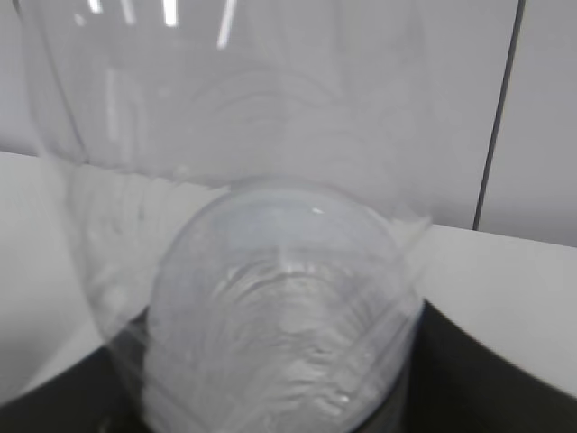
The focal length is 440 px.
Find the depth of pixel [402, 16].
Roughly 28.8 centimetres.
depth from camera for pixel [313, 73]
Roughly 33.4 centimetres.
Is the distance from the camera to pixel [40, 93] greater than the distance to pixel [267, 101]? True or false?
True.
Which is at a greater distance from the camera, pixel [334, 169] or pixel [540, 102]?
Pixel [334, 169].
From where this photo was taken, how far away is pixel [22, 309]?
Roughly 33.6 centimetres.
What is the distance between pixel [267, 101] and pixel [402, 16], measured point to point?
Roughly 12.2 centimetres.
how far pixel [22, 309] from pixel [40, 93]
Roughly 23.4 centimetres.
